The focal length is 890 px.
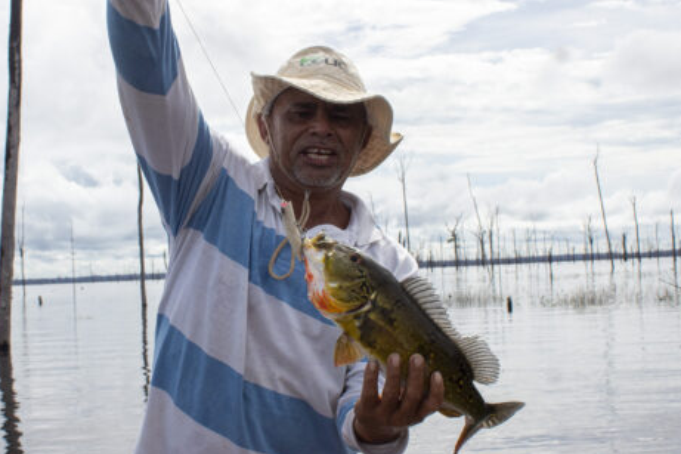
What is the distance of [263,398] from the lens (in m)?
2.72

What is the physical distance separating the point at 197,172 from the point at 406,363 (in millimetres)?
936

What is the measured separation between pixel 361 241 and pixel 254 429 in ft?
2.62

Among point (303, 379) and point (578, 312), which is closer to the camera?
point (303, 379)

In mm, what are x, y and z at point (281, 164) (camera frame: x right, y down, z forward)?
(-209, -219, 3141)

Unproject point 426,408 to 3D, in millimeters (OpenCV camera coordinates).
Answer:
(245, 523, 2612)

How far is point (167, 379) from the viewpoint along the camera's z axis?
276 cm

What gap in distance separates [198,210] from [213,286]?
344mm

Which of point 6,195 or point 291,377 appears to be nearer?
point 291,377

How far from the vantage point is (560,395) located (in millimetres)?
13820

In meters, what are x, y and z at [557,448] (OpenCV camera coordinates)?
(2.44, 2.50, 10.34)

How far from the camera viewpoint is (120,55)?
2.66m

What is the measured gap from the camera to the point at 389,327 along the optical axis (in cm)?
256

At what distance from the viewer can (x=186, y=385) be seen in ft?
8.89

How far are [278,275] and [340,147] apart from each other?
0.59m

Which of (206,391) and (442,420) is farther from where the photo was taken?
(442,420)

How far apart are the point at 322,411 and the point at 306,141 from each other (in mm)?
924

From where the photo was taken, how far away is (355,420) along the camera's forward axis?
267cm

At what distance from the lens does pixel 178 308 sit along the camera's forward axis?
9.17ft

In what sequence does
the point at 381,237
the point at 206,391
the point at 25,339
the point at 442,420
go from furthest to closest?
the point at 25,339
the point at 442,420
the point at 381,237
the point at 206,391

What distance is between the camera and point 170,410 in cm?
273

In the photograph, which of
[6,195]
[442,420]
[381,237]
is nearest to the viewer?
[381,237]

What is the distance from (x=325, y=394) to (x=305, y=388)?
0.07 meters
